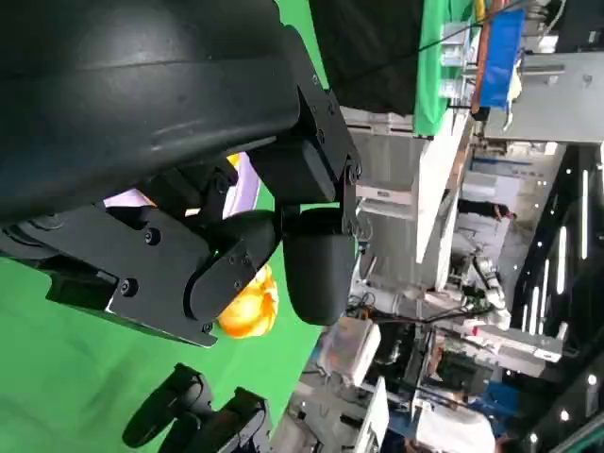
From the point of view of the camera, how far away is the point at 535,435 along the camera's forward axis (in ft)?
15.182

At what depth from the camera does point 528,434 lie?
468.0 centimetres

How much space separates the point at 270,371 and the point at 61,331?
1.241ft

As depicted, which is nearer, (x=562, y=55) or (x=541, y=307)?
(x=562, y=55)

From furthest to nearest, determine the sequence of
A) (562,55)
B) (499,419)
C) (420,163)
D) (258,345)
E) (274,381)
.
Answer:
(499,419) > (562,55) > (420,163) > (274,381) > (258,345)

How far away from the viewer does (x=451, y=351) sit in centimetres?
326.4

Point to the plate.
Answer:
(243, 184)

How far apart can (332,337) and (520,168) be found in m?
4.800

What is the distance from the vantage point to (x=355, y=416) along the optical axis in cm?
169.9

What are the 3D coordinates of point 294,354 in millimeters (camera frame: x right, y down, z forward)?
(-22, 230, 673)

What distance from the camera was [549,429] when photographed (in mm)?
4470

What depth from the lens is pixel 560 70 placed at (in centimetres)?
137.9

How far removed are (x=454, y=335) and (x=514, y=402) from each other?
9.818ft

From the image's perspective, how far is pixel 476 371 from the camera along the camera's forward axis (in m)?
2.992

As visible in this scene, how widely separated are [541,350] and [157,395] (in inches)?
107.25

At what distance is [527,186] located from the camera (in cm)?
561.1

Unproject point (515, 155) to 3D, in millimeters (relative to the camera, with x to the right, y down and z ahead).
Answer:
(3221, -1129, 5699)

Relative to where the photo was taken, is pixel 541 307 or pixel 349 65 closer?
pixel 349 65
